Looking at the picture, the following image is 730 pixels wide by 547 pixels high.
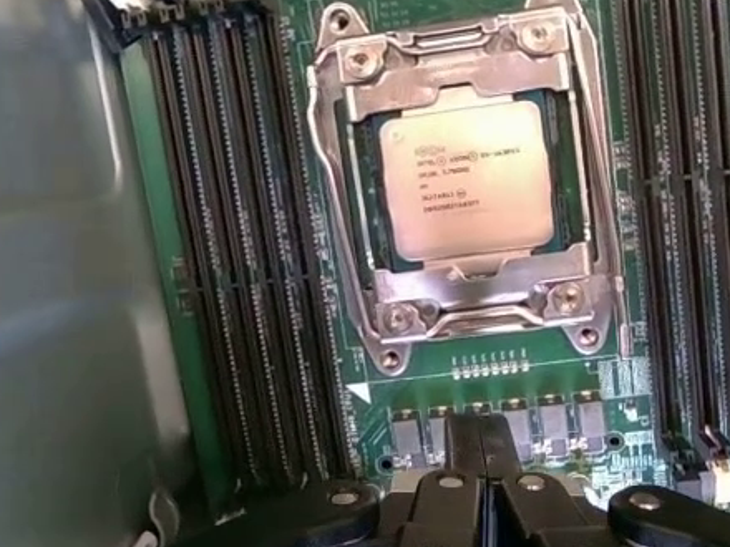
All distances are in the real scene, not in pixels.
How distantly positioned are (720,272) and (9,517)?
17.4cm

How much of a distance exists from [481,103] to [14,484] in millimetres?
135

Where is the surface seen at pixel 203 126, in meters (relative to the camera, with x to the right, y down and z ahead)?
(-0.044, -0.040, 0.183)

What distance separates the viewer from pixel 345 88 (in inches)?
6.77

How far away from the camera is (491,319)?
176 millimetres

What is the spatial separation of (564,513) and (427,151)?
10.0cm

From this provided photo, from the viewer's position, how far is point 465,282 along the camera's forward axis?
17.4 centimetres

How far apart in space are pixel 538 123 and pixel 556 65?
1.5 cm

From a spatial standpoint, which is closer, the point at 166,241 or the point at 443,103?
the point at 443,103

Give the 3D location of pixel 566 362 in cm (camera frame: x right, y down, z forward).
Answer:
(5.7, 2.5, 18.0)

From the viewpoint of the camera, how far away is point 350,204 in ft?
0.585

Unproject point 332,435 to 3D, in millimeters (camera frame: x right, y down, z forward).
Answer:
(-9, 47, 192)

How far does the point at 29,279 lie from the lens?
0.481ft

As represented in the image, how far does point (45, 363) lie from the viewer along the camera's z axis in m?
0.150

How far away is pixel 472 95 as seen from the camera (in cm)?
16.6

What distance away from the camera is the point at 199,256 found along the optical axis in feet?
0.617

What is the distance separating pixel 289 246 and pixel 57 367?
64 millimetres

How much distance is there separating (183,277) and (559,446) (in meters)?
0.118

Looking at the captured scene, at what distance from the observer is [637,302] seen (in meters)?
0.174
